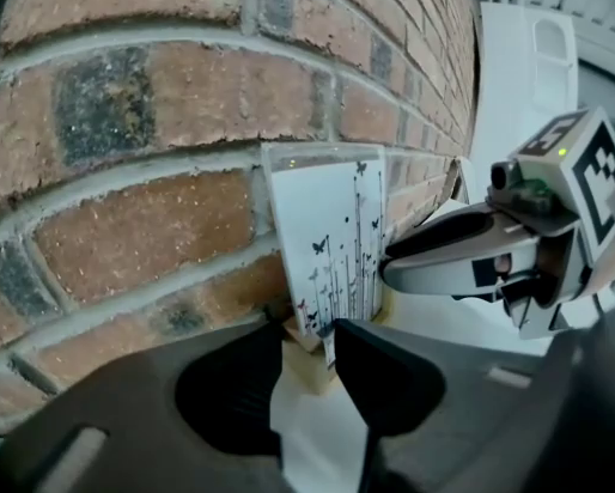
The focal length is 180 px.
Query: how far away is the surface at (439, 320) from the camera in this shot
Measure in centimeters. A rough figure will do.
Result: 16 cm
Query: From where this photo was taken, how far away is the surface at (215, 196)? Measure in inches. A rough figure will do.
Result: 3 in
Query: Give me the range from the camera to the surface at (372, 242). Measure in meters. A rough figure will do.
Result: 0.12 m
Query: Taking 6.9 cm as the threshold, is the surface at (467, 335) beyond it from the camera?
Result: yes
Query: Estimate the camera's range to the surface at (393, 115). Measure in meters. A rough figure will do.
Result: 0.15 m
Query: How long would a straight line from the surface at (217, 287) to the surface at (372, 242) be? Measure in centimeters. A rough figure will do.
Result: 11 cm
